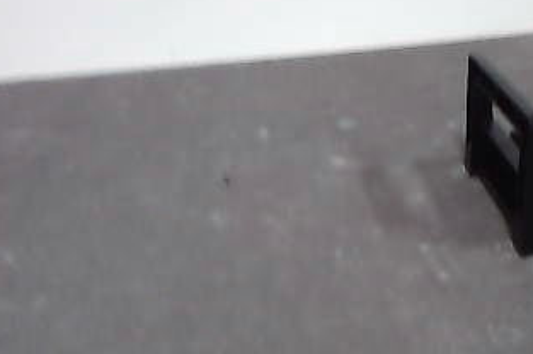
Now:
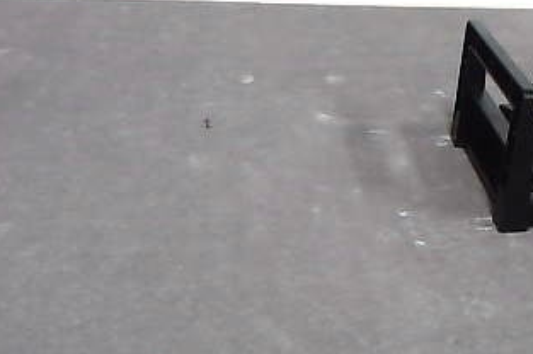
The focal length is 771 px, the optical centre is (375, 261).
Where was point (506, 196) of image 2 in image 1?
[523, 221]
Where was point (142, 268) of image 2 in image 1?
[173, 327]
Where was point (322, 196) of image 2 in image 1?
[343, 240]
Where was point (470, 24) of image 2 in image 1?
[471, 57]
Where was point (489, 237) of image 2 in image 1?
[511, 263]
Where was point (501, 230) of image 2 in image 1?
[522, 255]
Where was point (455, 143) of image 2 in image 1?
[470, 174]
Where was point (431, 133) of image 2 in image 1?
[446, 166]
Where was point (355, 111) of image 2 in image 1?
[369, 153]
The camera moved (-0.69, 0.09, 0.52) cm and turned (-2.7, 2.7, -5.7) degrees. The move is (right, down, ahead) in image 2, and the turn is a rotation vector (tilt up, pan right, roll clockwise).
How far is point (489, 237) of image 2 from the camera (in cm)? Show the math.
Match in image 1: (511, 263)
Lens distortion: small
Corrected for the turn = (511, 263) rotated by (2.7, -2.7, 5.7) degrees = (475, 238)
Shift in x = 475 - 489 = -14 px
Pixels from centre = 475 - 375 = 100 px
Depth = (focal length * move right - pixels from centre * move ahead) / shift = (771 * (-0.69) - 100 * 0.52) / (-14) = (-531.99 - 52) / (-14) = -583.99 / (-14) = 41.7 cm
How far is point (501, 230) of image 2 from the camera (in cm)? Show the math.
Match in image 1: (522, 255)
Lens distortion: small
Corrected for the turn = (522, 255) rotated by (2.7, -2.7, 5.7) degrees = (487, 232)
Shift in x = 487 - 501 = -14 px
Pixels from centre = 487 - 375 = 112 px
Depth = (focal length * move right - pixels from centre * move ahead) / shift = (771 * (-0.69) - 112 * 0.52) / (-14) = (-531.99 - 58.24) / (-14) = -590.23 / (-14) = 42.2 cm
